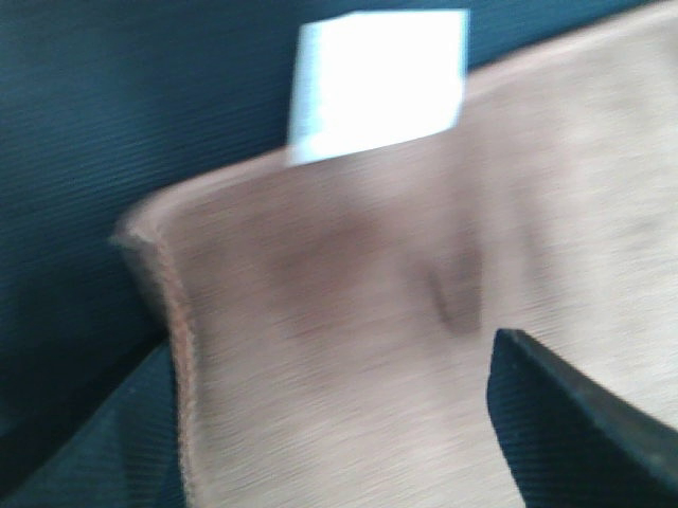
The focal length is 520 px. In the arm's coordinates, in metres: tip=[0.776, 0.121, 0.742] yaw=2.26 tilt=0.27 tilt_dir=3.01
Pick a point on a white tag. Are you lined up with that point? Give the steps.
White tag: at (379, 76)
Spot straight below the gripper: (327, 351)
Gap right in the image ≈ 0.011 m
Gap up in the image ≈ 0.067 m
Image right, in the arm's axes = (cos(yaw), sin(yaw)) = (cos(2.26), sin(2.26)) = (-0.636, 0.772)
Image up, in the arm's axes = (-sin(yaw), cos(yaw)) = (-0.772, -0.636)
Move = gap right * image right + gap up * image up = 0.011 * (-0.636, 0.772) + 0.067 * (-0.772, -0.636) = (-0.059, -0.034) m
Target = tip + move = (0.776, 0.121) + (-0.059, -0.034) = (0.717, 0.087) m
Length of the move = sqrt((-0.059)^2 + (-0.034)^2) = 0.068 m
Lined up (within 0.02 m)? 0.068 >= 0.02, so no
